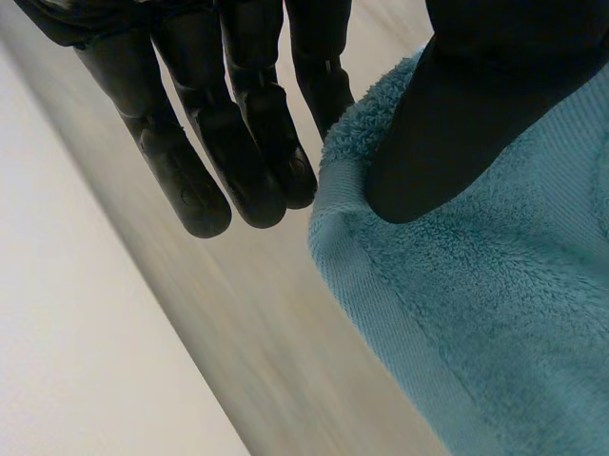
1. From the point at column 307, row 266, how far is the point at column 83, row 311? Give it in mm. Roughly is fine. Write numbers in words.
Three hundred fifty-five millimetres.
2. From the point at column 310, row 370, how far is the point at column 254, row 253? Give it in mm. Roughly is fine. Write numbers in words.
One hundred ninety millimetres.
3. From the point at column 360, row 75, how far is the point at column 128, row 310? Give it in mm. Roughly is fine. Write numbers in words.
Five hundred twenty-two millimetres.
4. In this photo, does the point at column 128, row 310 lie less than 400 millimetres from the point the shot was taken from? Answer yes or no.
No.
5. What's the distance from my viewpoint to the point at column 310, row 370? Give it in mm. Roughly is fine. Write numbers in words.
Five hundred twenty-eight millimetres.
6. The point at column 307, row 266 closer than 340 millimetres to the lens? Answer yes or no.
No.
